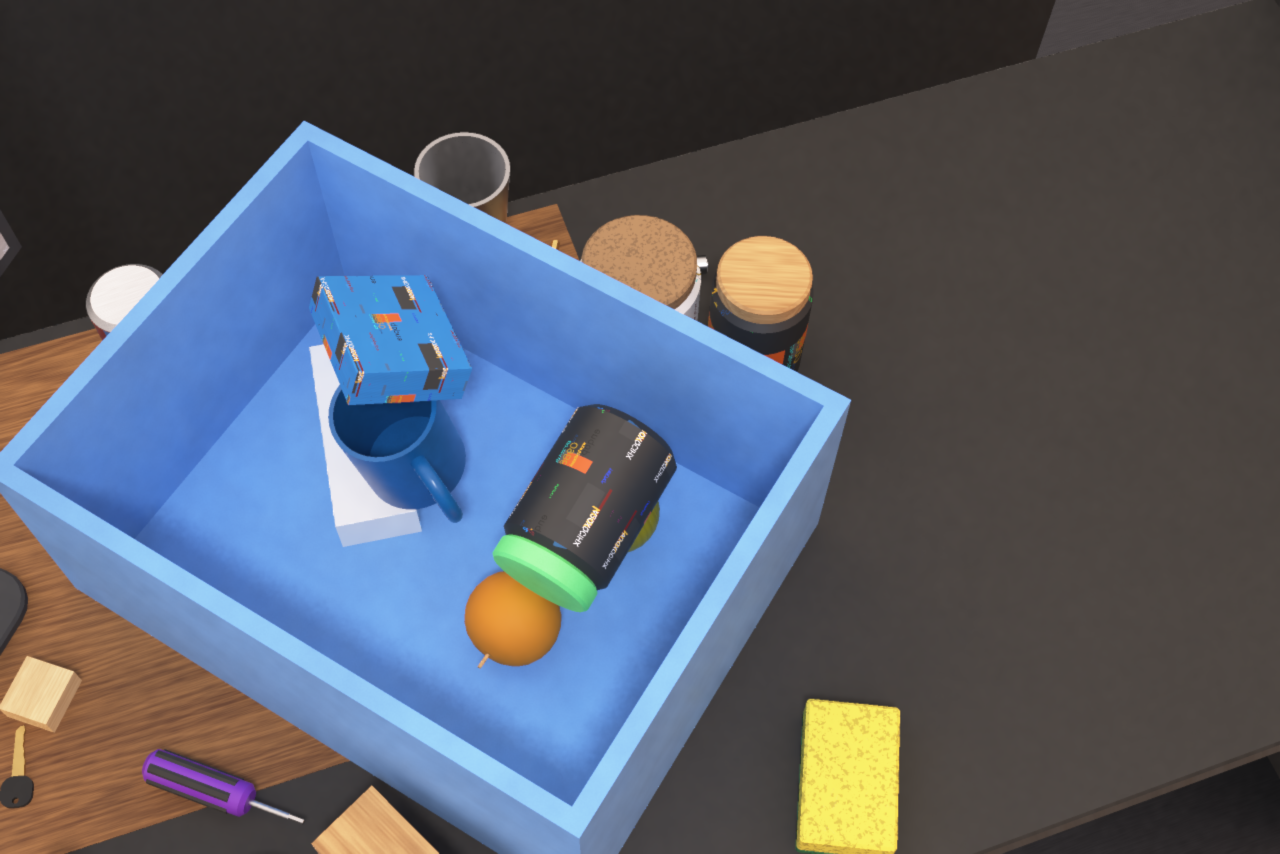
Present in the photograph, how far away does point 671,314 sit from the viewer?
36.66 inches

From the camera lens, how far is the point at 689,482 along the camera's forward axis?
106.3 cm

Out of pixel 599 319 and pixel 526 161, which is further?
pixel 526 161

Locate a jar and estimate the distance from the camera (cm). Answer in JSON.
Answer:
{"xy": [763, 298], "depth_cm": 101.0}

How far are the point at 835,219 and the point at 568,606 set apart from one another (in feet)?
1.335

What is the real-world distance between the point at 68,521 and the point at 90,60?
58.0 cm

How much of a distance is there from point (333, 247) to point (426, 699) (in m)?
0.330

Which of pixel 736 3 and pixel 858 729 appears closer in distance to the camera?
pixel 858 729

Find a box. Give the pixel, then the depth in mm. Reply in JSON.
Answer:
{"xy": [389, 339], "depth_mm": 922}

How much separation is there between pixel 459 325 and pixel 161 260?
0.580m

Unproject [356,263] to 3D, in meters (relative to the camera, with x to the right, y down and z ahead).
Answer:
(-0.203, -0.117, 1.099)

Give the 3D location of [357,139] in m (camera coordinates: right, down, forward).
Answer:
(-0.273, -0.278, 1.485)

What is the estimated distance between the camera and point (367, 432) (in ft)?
3.324

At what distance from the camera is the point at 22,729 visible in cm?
97.3

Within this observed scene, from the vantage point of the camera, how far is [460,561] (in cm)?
103.3

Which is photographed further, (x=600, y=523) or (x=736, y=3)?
(x=736, y=3)

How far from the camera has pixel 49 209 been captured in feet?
4.671

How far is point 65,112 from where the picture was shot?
1.330 meters

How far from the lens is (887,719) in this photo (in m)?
0.958
